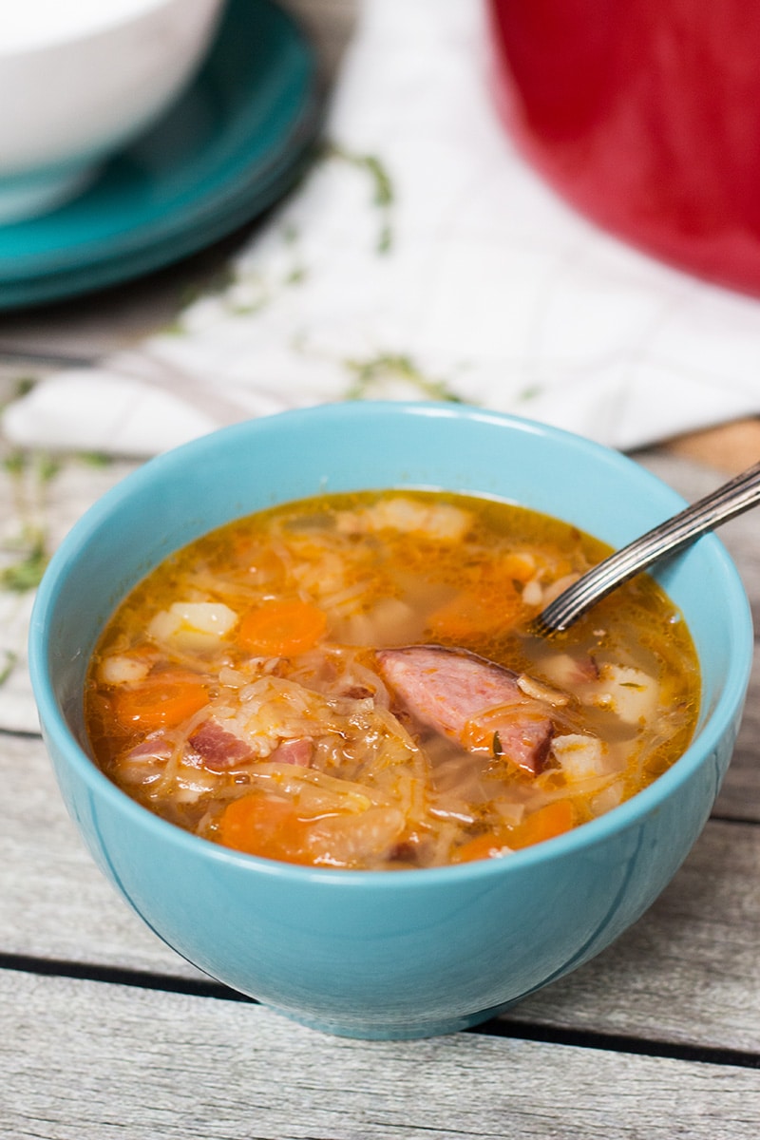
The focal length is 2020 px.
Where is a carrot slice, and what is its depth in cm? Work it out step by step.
Position in the image: (160, 700)
Opposite edges: (113, 712), (205, 688)
Apparent span = sqrt((205 - 113)^2 + (712 - 688)^2) = 95 px
True span ≈ 1.9 cm
Depth = focal length * true span / apparent span = 2020 * 1.9 / 95 = 40.4 cm
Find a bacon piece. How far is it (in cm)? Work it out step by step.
Position in the image: (469, 700)
Opposite edges: (381, 650), (549, 746)
Apparent span = sqrt((549 - 381)^2 + (746 - 650)^2) = 193 px
True span ≈ 3.8 cm
Depth = focal length * true span / apparent span = 2020 * 3.8 / 193 = 39.8 cm
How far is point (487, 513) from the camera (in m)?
0.448
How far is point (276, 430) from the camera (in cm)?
43.4
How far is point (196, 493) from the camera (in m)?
0.432
